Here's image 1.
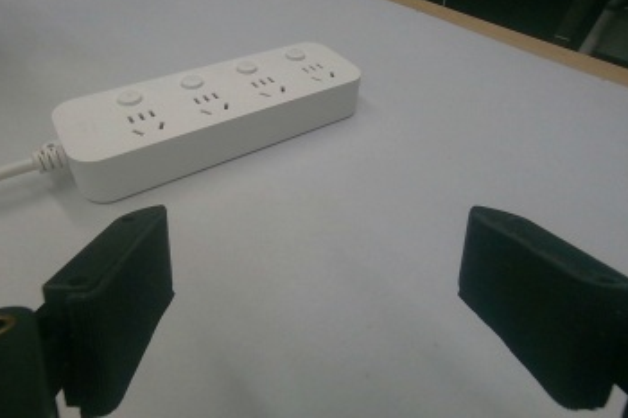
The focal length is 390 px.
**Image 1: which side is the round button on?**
Left.

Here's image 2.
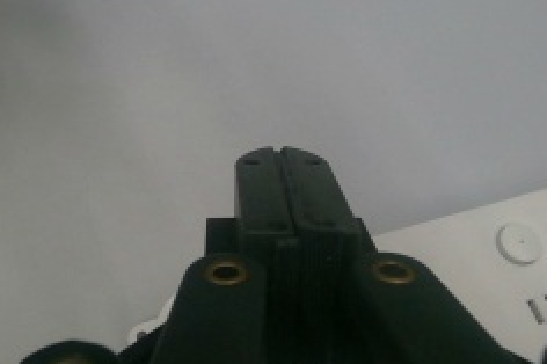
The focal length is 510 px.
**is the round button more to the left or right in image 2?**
Right.

